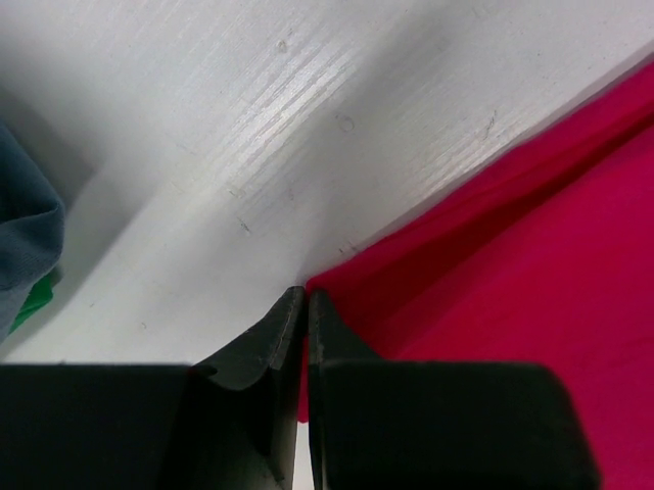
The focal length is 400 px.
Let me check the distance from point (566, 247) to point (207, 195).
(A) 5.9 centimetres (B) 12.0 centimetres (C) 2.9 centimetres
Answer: (B)
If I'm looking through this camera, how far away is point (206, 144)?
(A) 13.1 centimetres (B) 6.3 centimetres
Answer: (A)
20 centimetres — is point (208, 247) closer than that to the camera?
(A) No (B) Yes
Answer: (B)
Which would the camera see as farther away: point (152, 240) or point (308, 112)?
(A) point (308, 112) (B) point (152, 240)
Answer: (B)
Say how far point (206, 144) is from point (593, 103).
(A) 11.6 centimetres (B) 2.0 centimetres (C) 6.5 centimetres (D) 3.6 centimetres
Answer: (A)
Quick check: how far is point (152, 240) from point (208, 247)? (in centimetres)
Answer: 2.2 centimetres.
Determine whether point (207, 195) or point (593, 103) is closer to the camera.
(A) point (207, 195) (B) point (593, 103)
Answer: (B)
